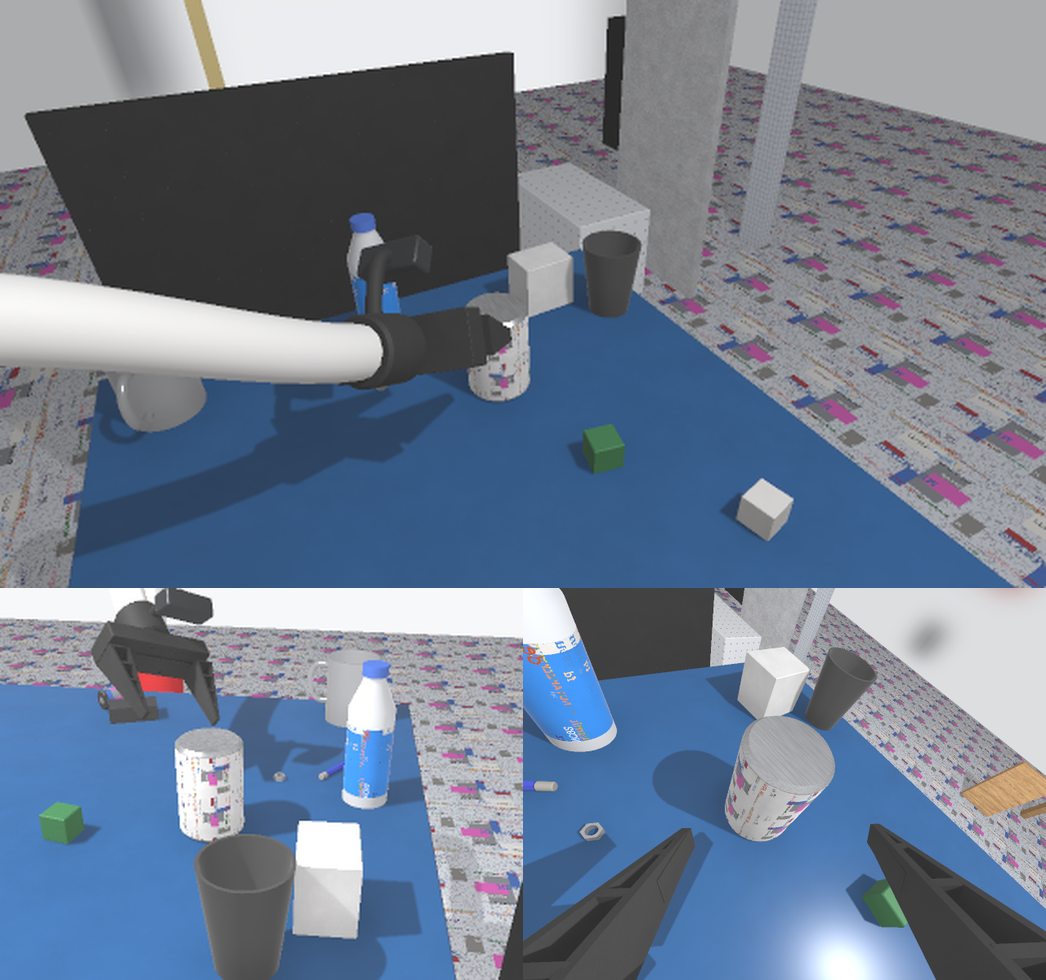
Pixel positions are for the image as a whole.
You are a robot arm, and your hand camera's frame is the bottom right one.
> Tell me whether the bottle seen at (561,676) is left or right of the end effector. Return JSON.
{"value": "left"}
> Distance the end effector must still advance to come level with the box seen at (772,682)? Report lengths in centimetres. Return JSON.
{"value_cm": 20.4}
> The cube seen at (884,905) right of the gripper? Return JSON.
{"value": true}
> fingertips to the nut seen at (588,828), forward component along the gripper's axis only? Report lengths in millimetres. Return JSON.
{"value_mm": 57}
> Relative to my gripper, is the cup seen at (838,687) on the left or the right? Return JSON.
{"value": "right"}
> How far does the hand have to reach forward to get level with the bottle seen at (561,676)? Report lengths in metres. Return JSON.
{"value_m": 0.084}
